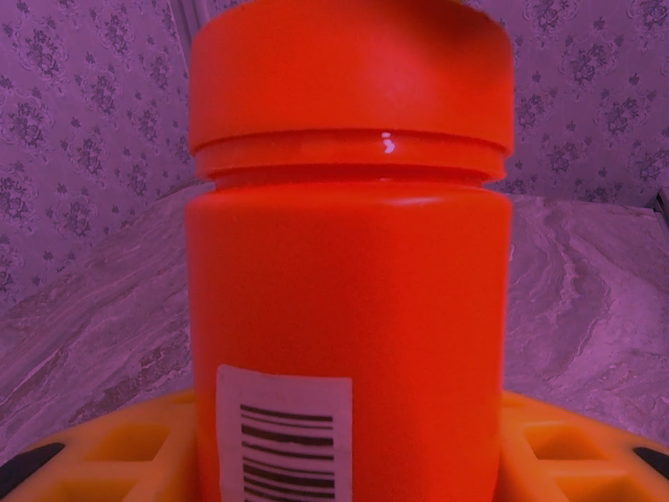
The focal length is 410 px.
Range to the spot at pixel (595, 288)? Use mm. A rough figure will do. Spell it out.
Four hundred twenty-eight millimetres.
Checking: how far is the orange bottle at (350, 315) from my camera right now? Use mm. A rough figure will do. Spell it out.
Forty-six millimetres.
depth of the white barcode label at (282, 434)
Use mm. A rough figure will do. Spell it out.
Fifty millimetres.
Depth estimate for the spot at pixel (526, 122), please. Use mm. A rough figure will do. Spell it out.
Five hundred ninety-five millimetres.
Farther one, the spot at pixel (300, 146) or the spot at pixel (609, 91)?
The spot at pixel (609, 91).
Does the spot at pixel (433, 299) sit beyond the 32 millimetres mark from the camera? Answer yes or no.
Yes.
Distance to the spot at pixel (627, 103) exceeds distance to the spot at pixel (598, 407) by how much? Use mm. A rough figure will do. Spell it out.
Two hundred seventeen millimetres.
